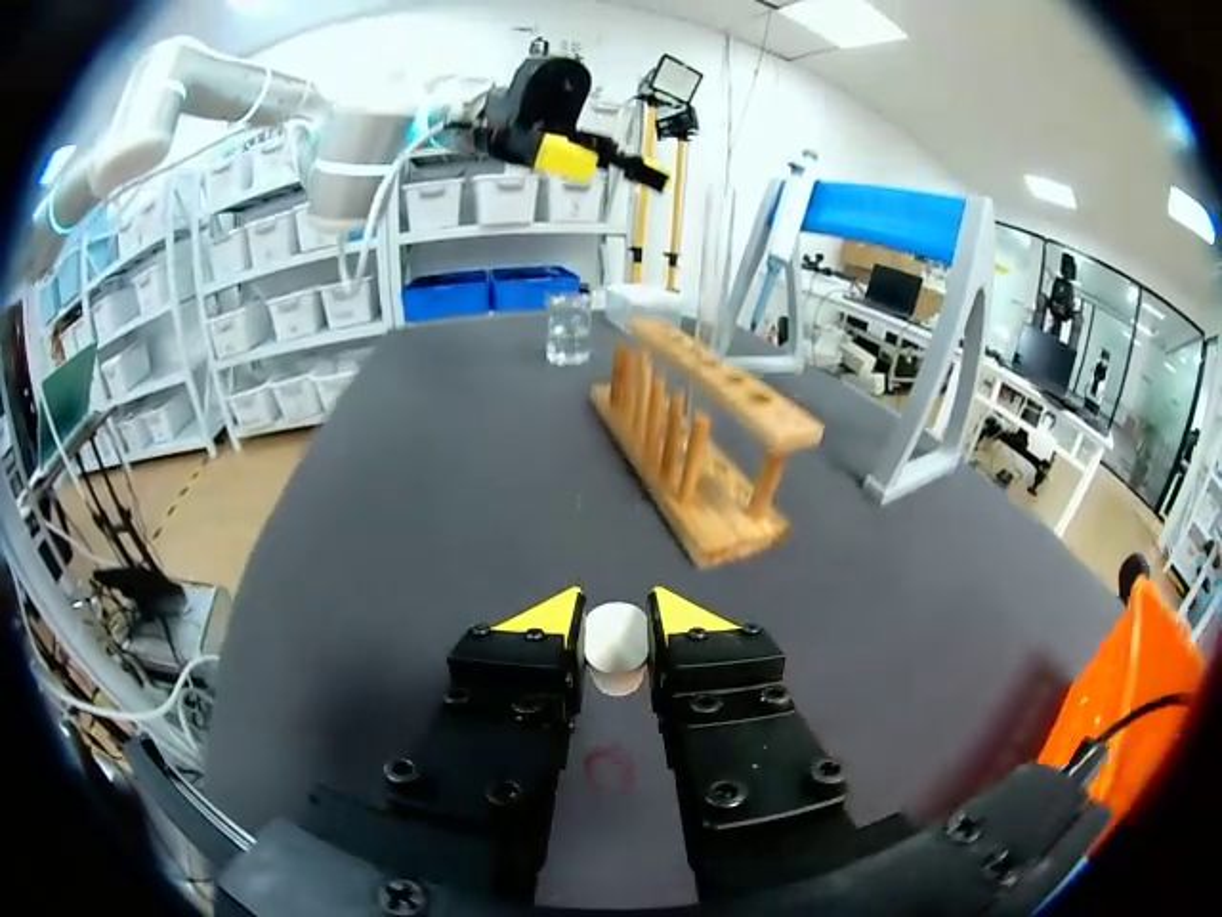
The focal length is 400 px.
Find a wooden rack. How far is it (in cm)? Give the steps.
Pixel: (722, 516)
Edges: (660, 506), (743, 371)
Span in pixels = sqrt((743 - 660)^2 + (506 - 371)^2) = 158 px
Real span: about 10.7 cm
Depth = focal length * real span / span in pixels = 400 * 10.7 / 158 = 27.1 cm
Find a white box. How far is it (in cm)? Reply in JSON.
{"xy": [506, 199], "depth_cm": 147.4}
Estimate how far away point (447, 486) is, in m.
0.283
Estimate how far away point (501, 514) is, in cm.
26.0
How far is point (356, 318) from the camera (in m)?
1.609
